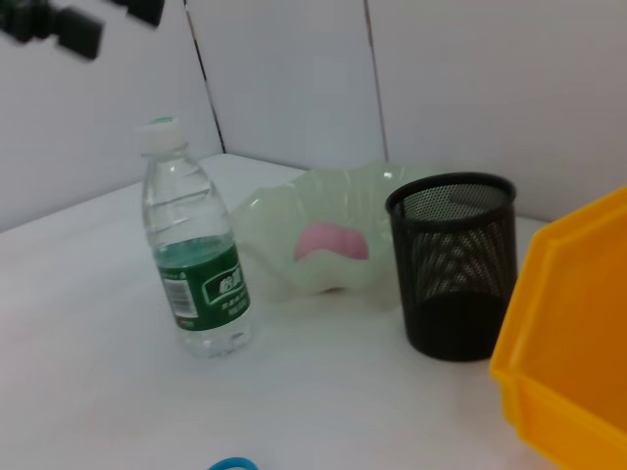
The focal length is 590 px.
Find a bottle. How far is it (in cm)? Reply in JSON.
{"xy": [186, 215], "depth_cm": 41.2}
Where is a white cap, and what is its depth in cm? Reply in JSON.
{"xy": [162, 136], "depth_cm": 39.4}
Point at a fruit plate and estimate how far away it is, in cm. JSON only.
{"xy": [347, 198], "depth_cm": 62.5}
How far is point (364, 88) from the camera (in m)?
0.684
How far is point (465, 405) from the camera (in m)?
0.358
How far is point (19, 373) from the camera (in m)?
0.482
